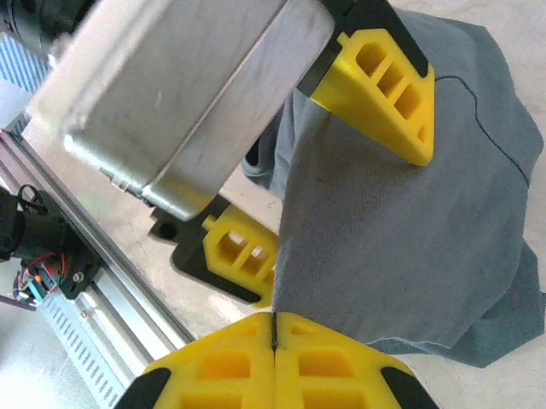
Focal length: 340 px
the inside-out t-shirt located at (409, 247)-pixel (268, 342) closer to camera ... pixel (268, 342)
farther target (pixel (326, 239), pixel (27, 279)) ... pixel (27, 279)
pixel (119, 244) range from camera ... 435 mm
